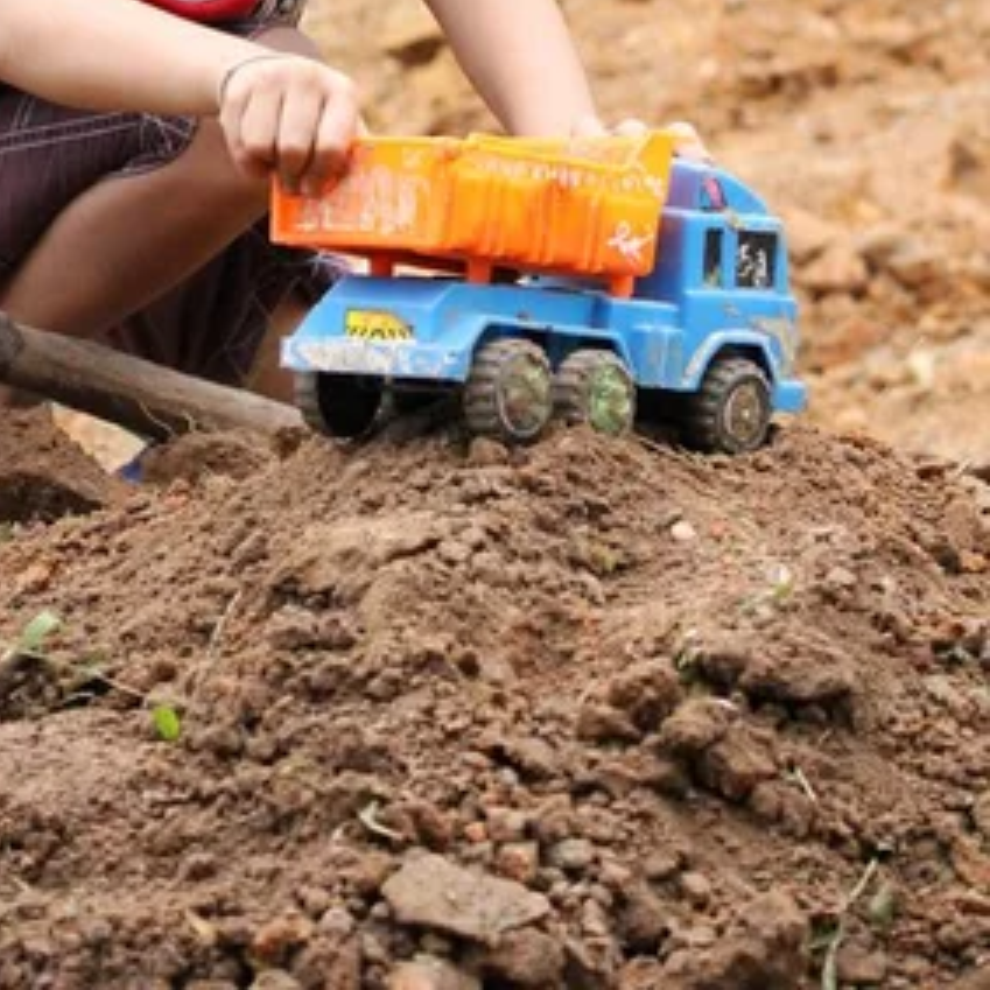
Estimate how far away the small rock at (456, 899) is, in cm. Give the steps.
Opposite edges: (385, 880), (540, 921)
Real size ≈ 11.4 cm
Size in the image = √((540 − 385)² + (921 − 880)²) = 160 px
Focal length ≈ 5960 px
Depth = focal length × real size / size in the image = 5960 × 11.4 / 160 = 424.6 cm
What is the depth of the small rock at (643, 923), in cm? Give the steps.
Opposite edges: (639, 882), (639, 955)
Real size ≈ 5.2 cm
Size in the image = 955 − 882 = 73 px
Depth = focal length × real size / size in the image = 5960 × 5.2 / 73 = 424.5 cm
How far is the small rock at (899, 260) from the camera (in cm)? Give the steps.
Opposite edges: (861, 246), (949, 281)
Real size ≈ 14.4 cm
Size in the image = √((949 − 861)² + (281 − 246)²) = 95 px
Depth = focal length × real size / size in the image = 5960 × 14.4 / 95 = 903.4 cm
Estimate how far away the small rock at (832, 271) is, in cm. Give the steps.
Opposite edges: (797, 271), (869, 271)
Real size ≈ 10.9 cm
Size in the image = 869 − 797 = 72 px
Depth = focal length × real size / size in the image = 5960 × 10.9 / 72 = 902.3 cm
